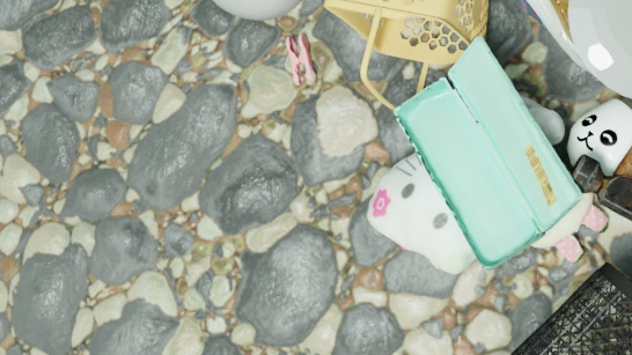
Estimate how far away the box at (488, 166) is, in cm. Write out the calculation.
Opposite edges: (435, 83), (536, 242)
Real span ≈ 17.9 cm
Span in the image = √((536 - 435)² + (242 - 83)²) = 188 px
Focal length ≈ 1060 px
Distance from the camera = focal length · real span / span in the image = 1060 · 17.9 / 188 = 100.9 cm
